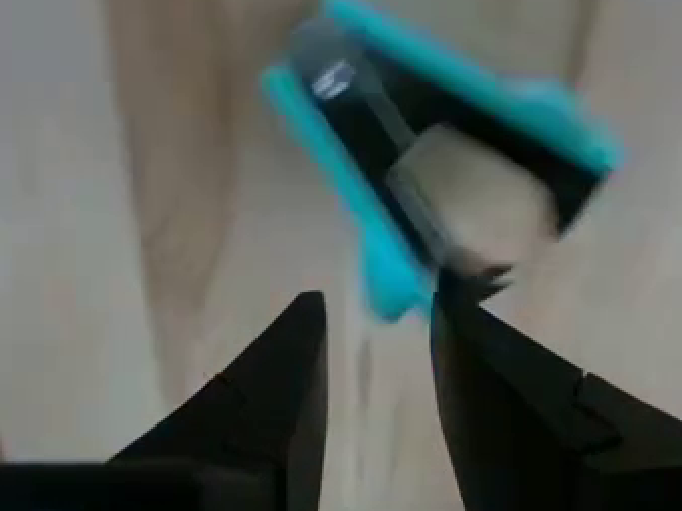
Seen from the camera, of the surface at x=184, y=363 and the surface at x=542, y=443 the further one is the surface at x=184, y=363.
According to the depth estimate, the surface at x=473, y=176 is 0.125 metres from the camera.
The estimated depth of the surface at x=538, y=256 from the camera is 0.134 metres.
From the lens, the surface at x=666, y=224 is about 0.129 metres away.
